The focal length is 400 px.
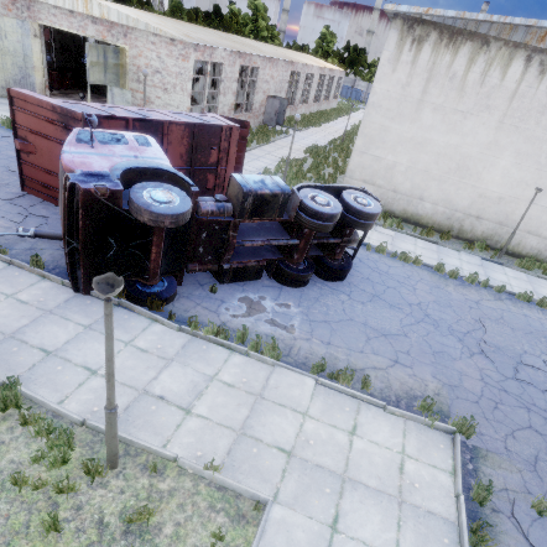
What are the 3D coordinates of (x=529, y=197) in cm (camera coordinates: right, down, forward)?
(1153, -335, 1793)

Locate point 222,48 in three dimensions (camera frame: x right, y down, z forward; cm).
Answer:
(-298, -1310, 2495)

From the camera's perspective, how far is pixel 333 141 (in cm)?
3506

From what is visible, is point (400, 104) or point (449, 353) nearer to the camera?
point (449, 353)

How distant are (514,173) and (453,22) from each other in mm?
6643

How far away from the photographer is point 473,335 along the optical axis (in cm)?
1168

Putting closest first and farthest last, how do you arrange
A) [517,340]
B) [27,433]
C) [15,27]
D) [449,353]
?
[27,433], [449,353], [517,340], [15,27]

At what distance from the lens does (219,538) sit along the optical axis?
17.1 feet

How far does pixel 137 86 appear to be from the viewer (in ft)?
76.3

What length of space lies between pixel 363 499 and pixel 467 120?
1686cm

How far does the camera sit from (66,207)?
8.16 m

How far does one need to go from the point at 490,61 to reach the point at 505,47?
0.62 m

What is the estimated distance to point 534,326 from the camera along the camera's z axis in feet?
43.0

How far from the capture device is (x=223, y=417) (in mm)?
7154

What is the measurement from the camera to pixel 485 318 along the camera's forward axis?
1259 centimetres

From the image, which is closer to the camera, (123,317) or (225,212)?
(123,317)

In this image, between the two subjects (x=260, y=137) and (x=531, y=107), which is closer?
(x=531, y=107)

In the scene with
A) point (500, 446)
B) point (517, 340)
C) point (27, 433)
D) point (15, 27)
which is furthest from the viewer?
point (15, 27)

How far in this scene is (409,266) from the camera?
15294mm

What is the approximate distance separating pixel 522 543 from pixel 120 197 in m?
9.69

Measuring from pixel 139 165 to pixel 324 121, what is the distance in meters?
39.6

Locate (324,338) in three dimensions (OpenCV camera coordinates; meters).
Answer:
(1.33, 1.70, 10.01)

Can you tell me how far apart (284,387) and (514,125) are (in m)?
16.0
